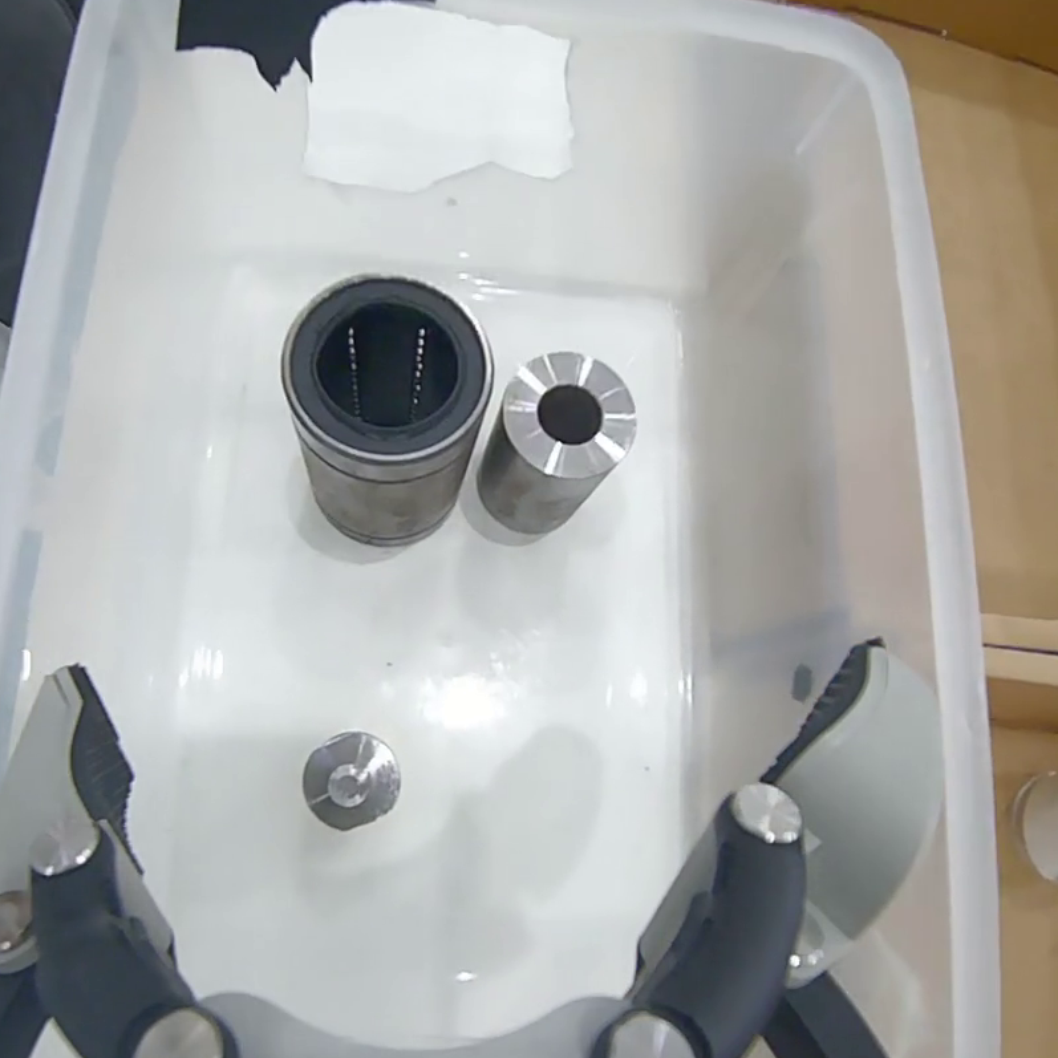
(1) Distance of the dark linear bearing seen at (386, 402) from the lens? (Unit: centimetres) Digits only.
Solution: 18.5
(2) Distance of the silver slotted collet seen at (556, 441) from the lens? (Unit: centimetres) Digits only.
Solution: 17.5
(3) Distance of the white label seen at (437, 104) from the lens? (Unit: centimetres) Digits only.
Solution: 17.2
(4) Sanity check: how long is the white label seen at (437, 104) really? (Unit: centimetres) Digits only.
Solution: 7.3
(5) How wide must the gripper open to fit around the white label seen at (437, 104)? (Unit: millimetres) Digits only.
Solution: 47
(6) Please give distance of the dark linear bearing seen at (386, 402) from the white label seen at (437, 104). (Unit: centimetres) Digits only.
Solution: 8.4
